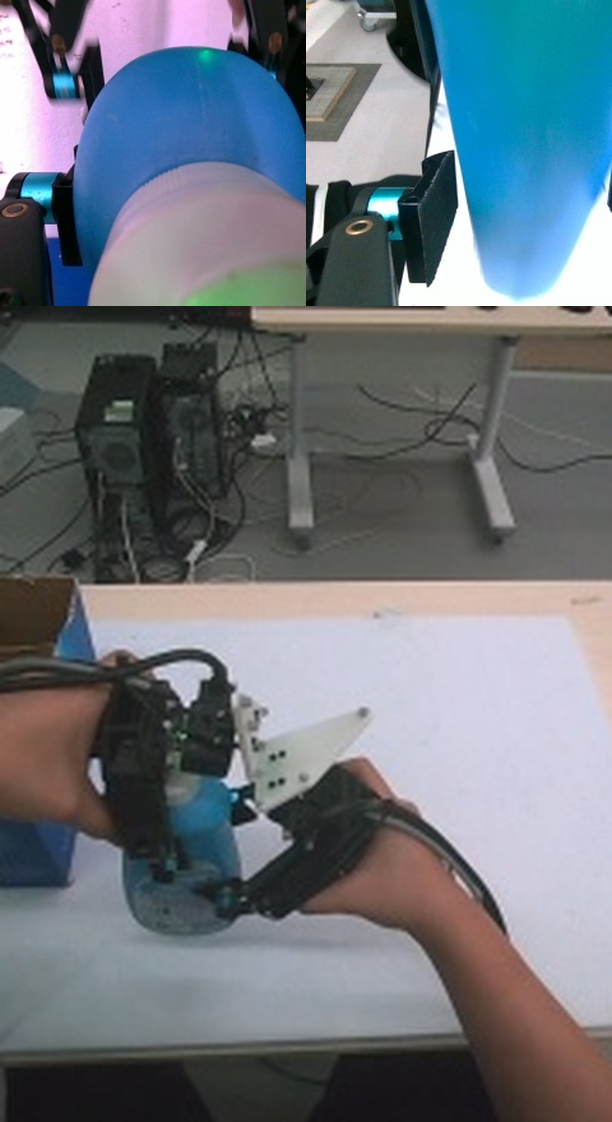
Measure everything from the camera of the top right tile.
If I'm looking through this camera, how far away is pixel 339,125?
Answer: That's 155.8 cm.
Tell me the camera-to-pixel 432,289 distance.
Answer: About 21.2 cm from the camera.
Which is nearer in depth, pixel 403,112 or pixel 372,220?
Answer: Pixel 372,220 is closest.
